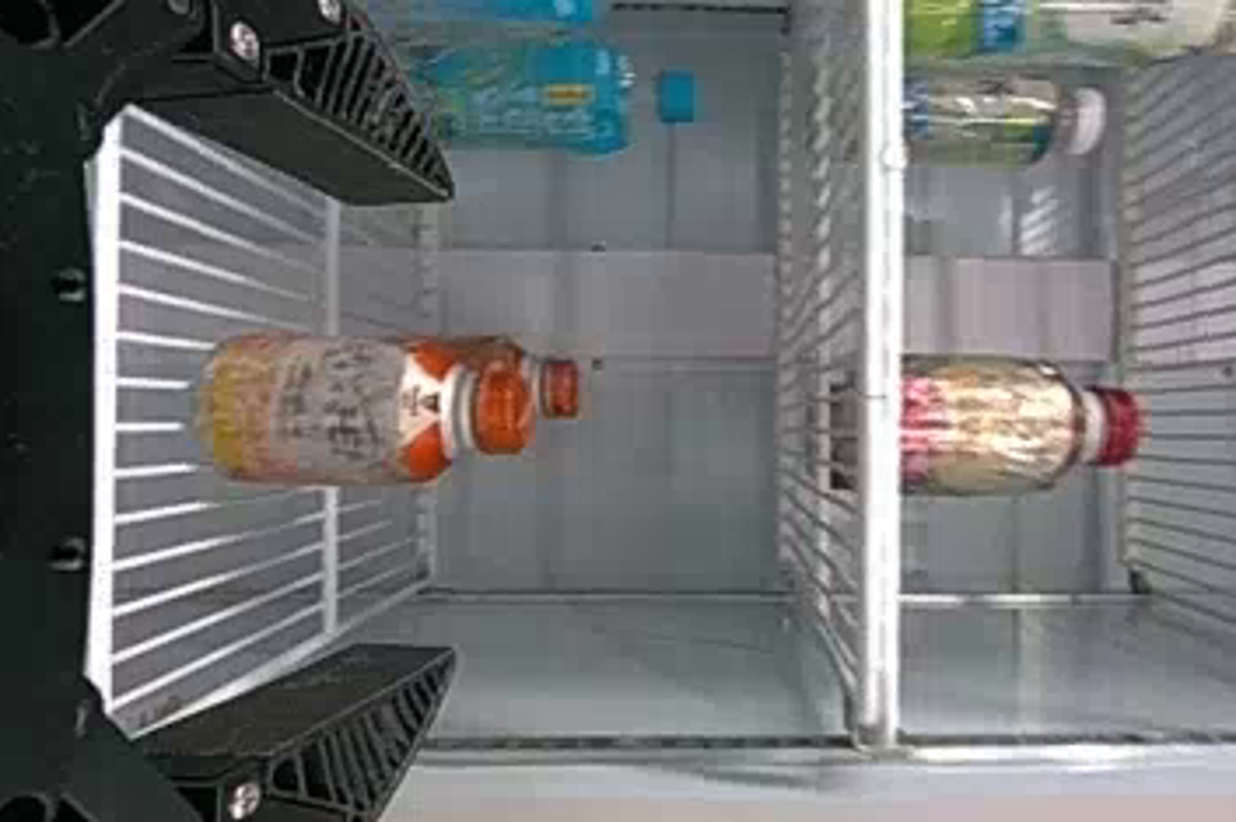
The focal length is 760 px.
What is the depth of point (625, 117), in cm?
47.3
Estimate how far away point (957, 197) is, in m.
0.639
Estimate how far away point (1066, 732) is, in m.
0.332
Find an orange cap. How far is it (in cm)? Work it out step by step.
Pixel: (502, 393)
Endpoints: (500, 365), (500, 452)
Apparent size = 452 - 365 = 87 px
Actual size ≈ 4.0 cm
Distance = focal length · actual size / apparent size = 760 · 4.0 / 87 = 34.9 cm
